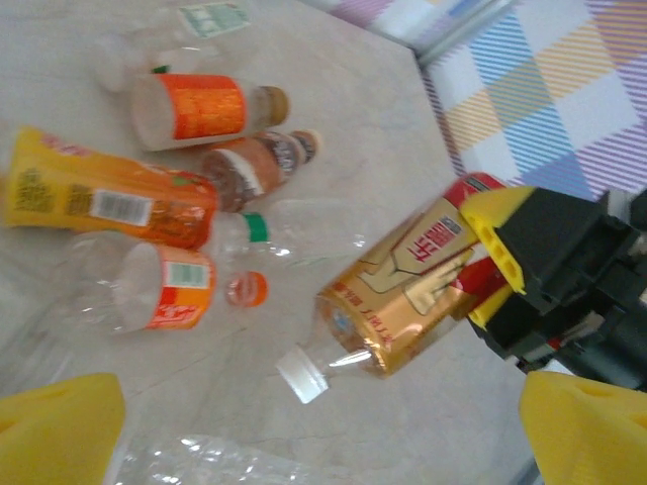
**Which side of the brown-label bottle at [258, 167] would I tap, right or left as seen in the image, to move it farther from the yellow-orange bottle at [91, 197]?**
left

**If every pixel's x were replaced by width minus x, which side would the orange-label bottle at [192, 109] land on, right or left?**
right

**Suppose someone nudged the orange-label bottle at [192, 109] closer to the gripper. In the camera's view, would it shift left or right?**
right

**Would it be incorrect to say the gold-label bottle at [394, 295] sits farther from the lens than the brown-label bottle at [258, 167]?**
yes

**If the yellow-orange bottle at [91, 197] is the target, which direction of camera turn would worsen the aim, left or right?**
right

**For the gold-label bottle at [394, 295] to switch to the other side of the gripper, must it move right or left in the camera's view?**
left

